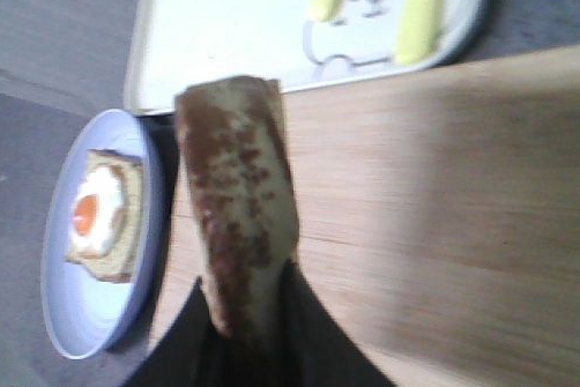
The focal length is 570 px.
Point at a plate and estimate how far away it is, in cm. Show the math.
Pixel: (88, 312)
Endpoints: (85, 357), (120, 110)
Apparent size = sqrt((120 - 85)^2 + (357 - 110)^2) = 249 px
True size ≈ 21.4 cm
Distance from the camera = focal length * true size / apparent size = 570 * 21.4 / 249 = 49.0 cm
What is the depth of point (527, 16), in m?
0.252
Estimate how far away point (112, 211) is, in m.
0.469
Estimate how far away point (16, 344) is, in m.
0.667
